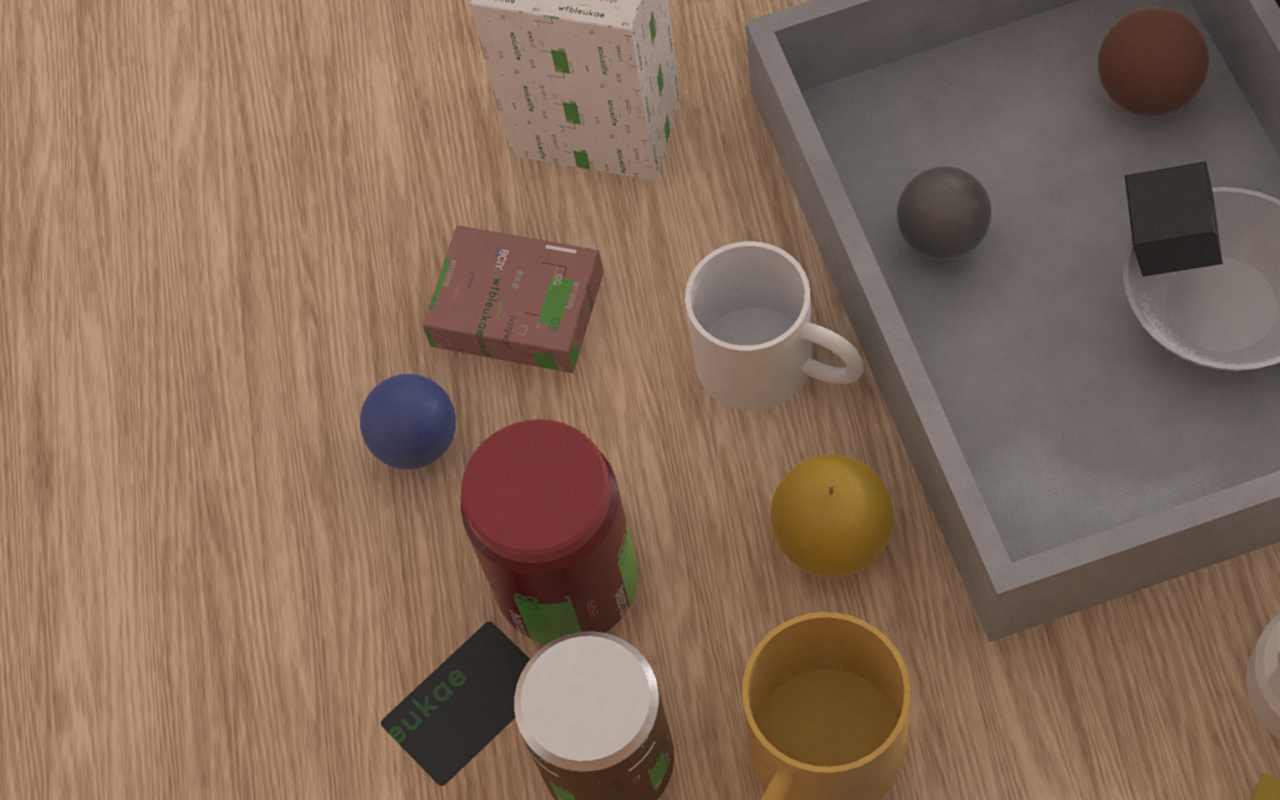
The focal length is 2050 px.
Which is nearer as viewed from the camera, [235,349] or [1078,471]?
[1078,471]

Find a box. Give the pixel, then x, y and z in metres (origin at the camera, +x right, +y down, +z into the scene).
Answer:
(582, 80), at (-0.034, -0.190, 1.223)

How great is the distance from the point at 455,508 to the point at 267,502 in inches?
4.51

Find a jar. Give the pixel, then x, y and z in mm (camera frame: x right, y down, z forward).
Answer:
(549, 530), at (-47, 67, 1056)

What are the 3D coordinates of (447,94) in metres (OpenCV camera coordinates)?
(-0.127, -0.201, 1.351)

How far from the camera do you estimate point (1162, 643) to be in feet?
3.74

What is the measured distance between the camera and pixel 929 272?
125.5 cm

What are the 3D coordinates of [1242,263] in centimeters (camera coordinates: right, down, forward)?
(36.2, -8.2, 123.3)

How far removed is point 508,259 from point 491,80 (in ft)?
0.36

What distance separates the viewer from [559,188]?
1.31 meters

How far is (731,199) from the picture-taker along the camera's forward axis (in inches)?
50.97

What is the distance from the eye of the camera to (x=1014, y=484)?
1187mm

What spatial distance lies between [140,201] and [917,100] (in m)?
0.51

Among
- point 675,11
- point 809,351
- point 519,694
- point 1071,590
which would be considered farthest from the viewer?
point 675,11

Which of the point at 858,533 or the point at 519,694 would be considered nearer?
the point at 519,694

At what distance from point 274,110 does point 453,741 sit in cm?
45.6

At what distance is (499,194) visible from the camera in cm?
131.3

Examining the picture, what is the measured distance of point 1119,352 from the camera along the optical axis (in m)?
1.22

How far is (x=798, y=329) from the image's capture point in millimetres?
1165
